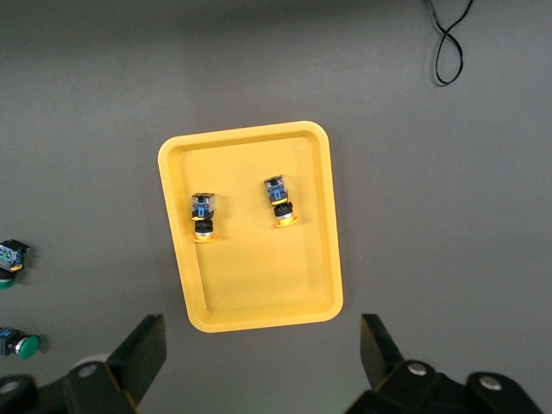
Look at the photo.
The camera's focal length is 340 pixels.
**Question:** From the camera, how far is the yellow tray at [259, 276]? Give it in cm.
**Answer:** Close to 58.3 cm.

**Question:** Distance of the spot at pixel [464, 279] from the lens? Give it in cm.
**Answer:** That's 57.9 cm.

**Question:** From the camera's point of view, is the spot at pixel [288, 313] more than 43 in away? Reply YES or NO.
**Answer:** NO

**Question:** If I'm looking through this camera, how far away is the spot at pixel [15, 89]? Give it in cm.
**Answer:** About 52.7 cm from the camera.

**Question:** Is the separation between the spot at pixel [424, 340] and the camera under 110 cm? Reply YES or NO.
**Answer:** YES

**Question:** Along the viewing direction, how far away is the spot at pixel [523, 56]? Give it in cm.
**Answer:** About 50.2 cm.

